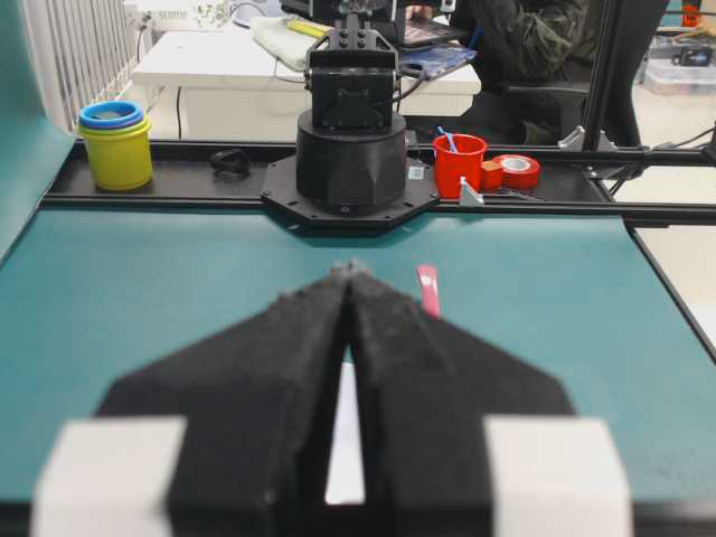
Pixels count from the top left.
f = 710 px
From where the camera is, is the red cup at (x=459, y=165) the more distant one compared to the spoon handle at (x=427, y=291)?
yep
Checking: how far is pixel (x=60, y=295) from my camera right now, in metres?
0.630 metres
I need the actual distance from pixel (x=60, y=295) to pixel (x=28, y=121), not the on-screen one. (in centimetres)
24.8 centimetres
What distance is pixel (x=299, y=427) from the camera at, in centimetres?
6.9 centimetres
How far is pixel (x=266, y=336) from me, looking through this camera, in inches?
3.2 inches
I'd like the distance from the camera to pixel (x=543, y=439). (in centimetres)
6.0 centimetres
